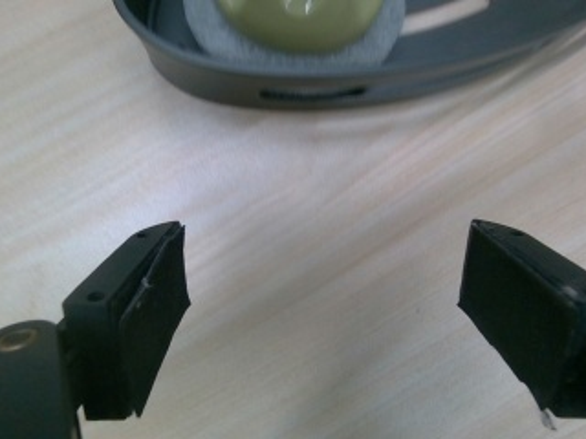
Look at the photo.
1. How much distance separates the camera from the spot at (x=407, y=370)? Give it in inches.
6.5 in.
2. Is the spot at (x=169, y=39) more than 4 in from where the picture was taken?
Yes.
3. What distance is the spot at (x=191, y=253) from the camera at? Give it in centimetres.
Maybe 15.6 cm.
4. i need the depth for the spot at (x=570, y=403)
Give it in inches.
2.8 in, roughly.
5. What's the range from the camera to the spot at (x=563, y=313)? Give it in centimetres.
Approximately 6.8 cm.
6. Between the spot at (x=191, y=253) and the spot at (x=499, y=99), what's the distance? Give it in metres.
Looks like 0.143 m.
